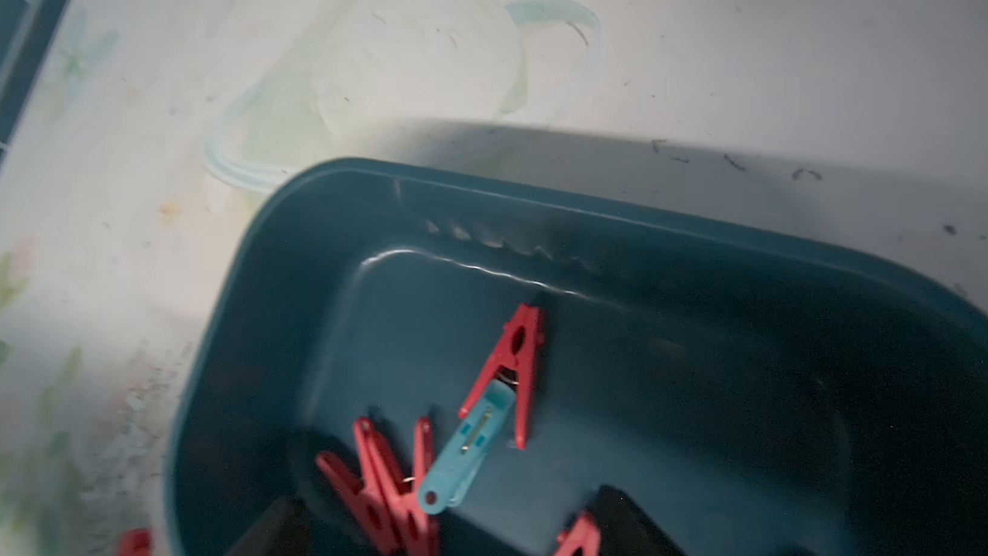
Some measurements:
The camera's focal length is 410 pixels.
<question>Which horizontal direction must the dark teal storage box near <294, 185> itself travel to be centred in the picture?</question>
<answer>Right.</answer>
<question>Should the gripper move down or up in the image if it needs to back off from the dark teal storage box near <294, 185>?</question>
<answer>Down.</answer>
